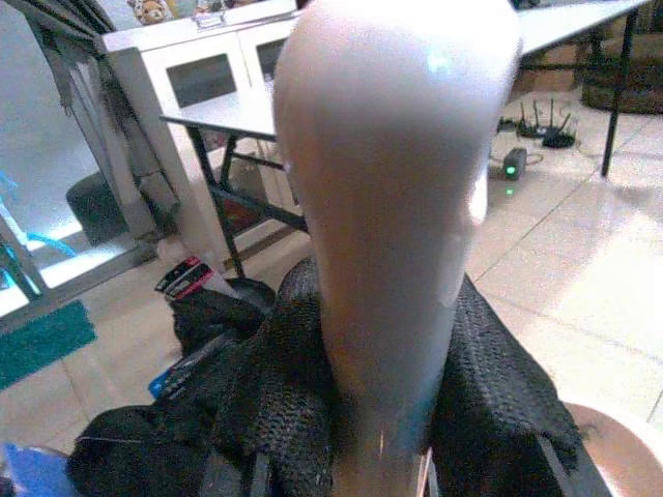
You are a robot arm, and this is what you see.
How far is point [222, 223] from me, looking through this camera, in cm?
128.1 cm.
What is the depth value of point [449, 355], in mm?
67 mm.
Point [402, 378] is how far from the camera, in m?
0.059 m.
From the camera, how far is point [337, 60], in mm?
62 mm.
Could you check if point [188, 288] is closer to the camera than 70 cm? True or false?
False.
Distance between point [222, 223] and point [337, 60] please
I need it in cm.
126.6 cm.
